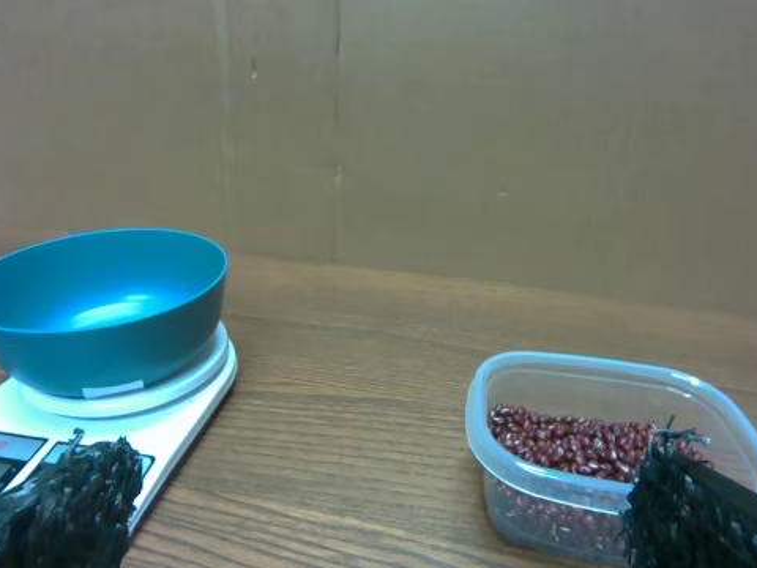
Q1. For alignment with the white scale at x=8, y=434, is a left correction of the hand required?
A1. Yep

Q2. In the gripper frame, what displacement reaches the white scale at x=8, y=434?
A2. 24.5 cm to the left, 15.2 cm down, 18.0 cm forward

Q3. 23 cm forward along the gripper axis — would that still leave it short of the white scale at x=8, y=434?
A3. Nope

